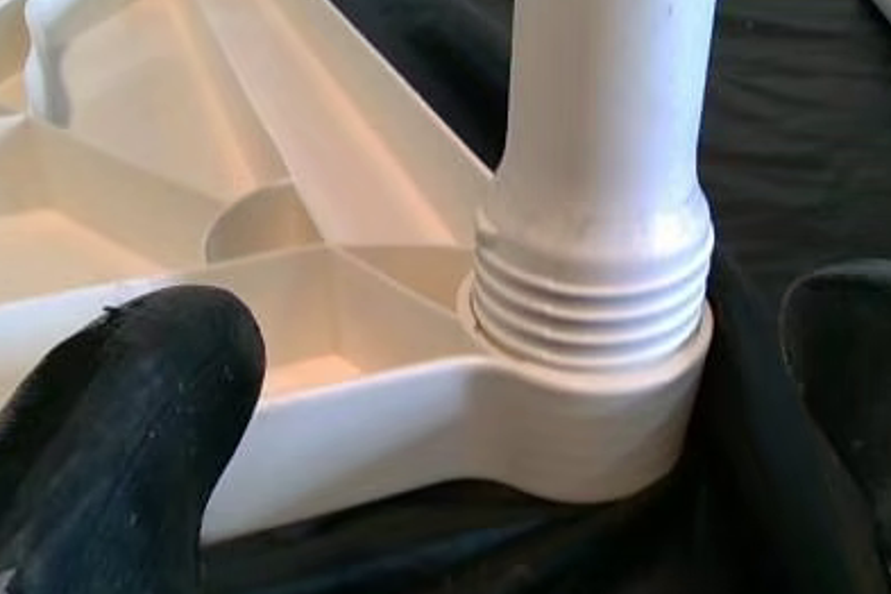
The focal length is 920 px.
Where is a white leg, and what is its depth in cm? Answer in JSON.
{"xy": [595, 232], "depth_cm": 16.5}
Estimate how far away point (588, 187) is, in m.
0.164
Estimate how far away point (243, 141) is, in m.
0.327
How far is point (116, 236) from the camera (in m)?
0.275
